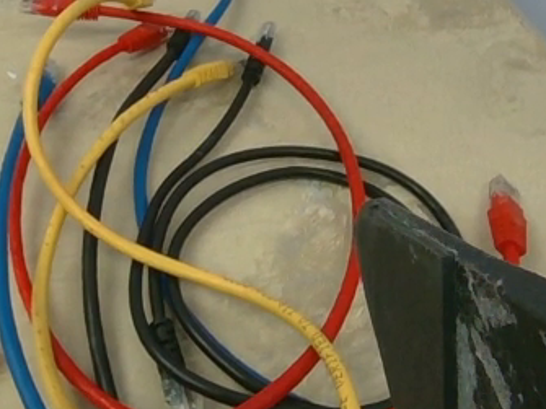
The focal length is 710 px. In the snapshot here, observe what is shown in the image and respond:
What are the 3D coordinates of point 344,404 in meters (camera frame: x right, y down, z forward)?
(0.020, 0.061, 0.229)

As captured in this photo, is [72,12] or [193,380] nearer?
[193,380]

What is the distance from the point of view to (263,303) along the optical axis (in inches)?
10.52

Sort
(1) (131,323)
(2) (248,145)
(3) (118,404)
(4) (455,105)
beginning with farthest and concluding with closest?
(4) (455,105), (2) (248,145), (1) (131,323), (3) (118,404)

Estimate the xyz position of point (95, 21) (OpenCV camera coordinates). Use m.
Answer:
(-0.104, -0.106, 0.396)

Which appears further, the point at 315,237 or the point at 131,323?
the point at 315,237

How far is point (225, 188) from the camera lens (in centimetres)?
31.5

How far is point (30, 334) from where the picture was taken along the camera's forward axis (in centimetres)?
27.1

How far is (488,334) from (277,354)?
0.597 ft

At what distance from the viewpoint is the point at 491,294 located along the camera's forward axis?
3.97 inches

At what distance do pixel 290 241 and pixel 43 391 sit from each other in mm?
117

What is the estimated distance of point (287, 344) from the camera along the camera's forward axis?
10.94 inches

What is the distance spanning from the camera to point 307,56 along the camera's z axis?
38.5 centimetres

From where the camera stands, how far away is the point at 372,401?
26.7 centimetres

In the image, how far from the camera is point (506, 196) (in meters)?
0.32

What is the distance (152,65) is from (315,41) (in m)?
0.09

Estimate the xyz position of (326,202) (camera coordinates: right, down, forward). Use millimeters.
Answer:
(22, -1, 323)

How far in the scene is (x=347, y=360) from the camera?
0.28 metres

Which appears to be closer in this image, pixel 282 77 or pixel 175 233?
pixel 175 233

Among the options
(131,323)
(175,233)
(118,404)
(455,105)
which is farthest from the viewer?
(455,105)

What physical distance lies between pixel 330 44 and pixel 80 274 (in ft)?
0.63

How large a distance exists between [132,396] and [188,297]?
46mm
